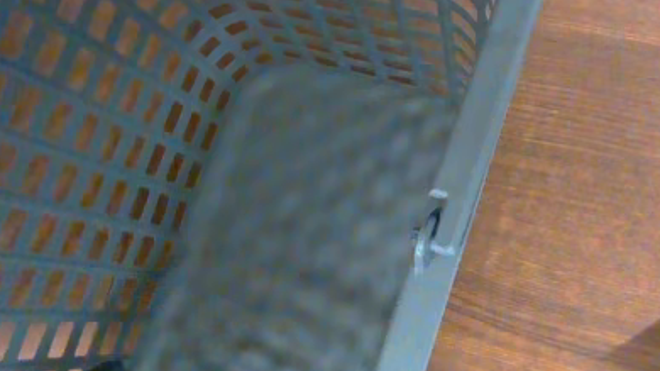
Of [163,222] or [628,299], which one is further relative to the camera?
[163,222]

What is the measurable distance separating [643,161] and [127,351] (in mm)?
466

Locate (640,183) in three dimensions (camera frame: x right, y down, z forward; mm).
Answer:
(255, -2, 421)

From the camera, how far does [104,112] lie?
1.328ft

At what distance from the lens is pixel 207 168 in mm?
524

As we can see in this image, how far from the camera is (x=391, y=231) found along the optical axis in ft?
1.494

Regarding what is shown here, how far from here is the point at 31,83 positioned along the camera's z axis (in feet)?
1.148

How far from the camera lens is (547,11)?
1.576 feet

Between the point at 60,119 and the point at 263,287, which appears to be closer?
the point at 60,119

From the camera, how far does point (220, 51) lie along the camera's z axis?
1.594ft

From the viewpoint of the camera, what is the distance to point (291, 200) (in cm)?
49.2

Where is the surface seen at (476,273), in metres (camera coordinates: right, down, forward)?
(0.124, 0.074, 0.450)

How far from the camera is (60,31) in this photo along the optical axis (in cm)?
36.1

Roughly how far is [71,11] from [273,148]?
189 mm

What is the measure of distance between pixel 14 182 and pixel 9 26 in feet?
0.300

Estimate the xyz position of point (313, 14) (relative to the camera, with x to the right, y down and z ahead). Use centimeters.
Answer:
(-1.1, -12.8, 42.1)

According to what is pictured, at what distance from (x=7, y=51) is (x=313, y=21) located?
0.653 feet

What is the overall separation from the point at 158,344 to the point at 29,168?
0.203 m

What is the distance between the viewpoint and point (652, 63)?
439mm

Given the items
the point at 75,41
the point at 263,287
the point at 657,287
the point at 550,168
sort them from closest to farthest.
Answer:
the point at 75,41 → the point at 657,287 → the point at 550,168 → the point at 263,287

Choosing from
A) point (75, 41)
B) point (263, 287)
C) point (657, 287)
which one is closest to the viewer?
point (75, 41)

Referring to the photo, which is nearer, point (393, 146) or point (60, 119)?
point (60, 119)

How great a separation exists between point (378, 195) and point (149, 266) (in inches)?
8.08
